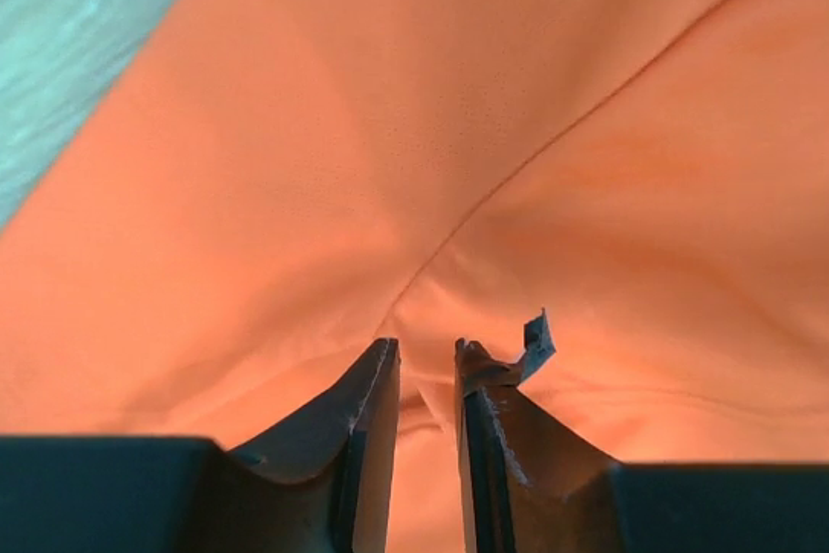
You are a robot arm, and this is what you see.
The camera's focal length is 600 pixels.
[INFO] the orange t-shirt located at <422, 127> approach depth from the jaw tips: 6.2 cm
